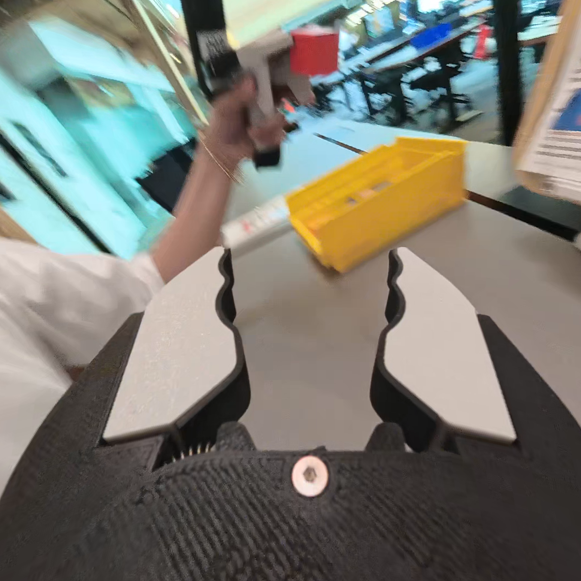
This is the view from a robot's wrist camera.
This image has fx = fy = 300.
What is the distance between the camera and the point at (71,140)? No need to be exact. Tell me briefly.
About 4.71 m from the camera.

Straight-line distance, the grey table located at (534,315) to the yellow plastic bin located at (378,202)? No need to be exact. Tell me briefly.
Somewhere around 0.25 m.

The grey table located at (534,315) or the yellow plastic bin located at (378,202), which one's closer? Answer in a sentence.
That's the grey table.

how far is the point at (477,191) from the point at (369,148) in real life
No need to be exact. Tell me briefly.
Roughly 0.56 m in a straight line.

